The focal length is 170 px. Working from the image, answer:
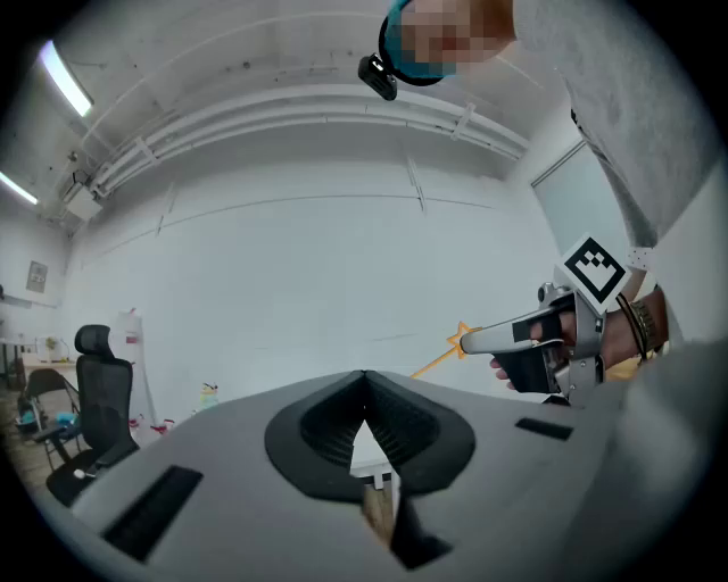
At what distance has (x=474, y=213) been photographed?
1.392 meters

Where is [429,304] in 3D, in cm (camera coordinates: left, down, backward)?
(-45.3, 11.4, -113.4)

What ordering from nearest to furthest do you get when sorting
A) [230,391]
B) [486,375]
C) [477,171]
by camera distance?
[230,391] < [486,375] < [477,171]

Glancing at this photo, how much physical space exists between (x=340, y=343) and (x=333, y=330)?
0.307ft

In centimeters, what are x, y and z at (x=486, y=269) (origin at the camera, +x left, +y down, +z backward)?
(-102.7, -14.7, -125.6)

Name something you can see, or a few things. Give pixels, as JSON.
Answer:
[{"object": "star", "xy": [456, 339]}]

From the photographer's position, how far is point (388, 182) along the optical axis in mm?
1350

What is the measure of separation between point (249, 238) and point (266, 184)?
524mm

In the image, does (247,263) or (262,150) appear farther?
(262,150)

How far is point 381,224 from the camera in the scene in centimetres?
123.4

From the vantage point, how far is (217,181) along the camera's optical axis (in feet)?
3.861

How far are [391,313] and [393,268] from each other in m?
0.305

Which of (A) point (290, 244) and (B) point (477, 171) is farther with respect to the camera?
(B) point (477, 171)

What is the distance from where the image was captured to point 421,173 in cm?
142.9

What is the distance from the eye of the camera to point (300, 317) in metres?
1.023

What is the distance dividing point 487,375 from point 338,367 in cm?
110.1

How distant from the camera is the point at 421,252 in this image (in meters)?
1.219

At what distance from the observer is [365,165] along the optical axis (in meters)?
1.376
